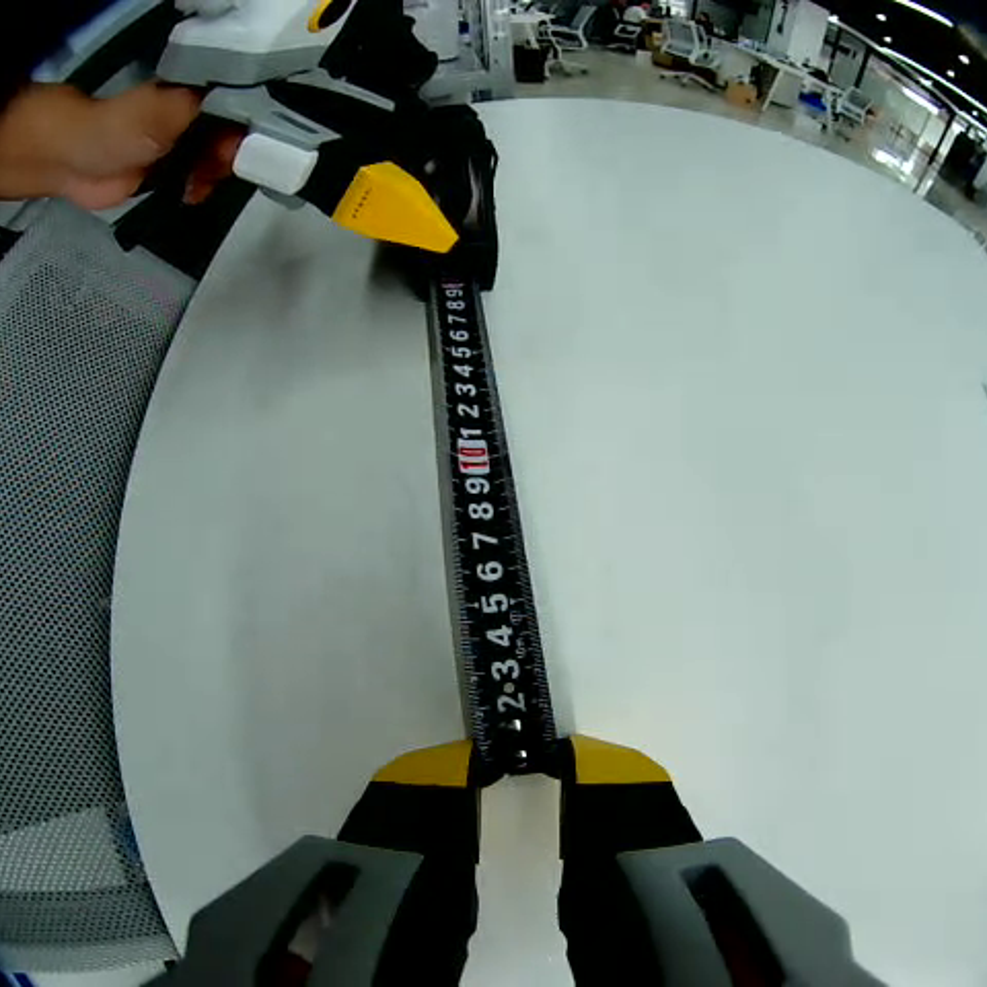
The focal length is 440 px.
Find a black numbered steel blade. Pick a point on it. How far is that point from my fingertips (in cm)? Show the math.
Where the fingertips would meet: at (533, 721), depth ≈ 12.5 cm
Black numbered steel blade: at (498, 636), depth ≈ 11.4 cm
Ahead = object depth − fingertip depth = 11.4 − 12.5 = -1.1 cm
Right of the fingertips ≈ -1.0 cm
Down from the fingertips ≈ -3.1 cm
Total distance = √(ahead² + right² + down²) = √((-1.1)² + (-1.0)² + (-3.1)²) = 3.4 cm
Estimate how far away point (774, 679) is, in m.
0.125
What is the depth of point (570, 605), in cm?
13.6
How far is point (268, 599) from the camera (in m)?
0.140
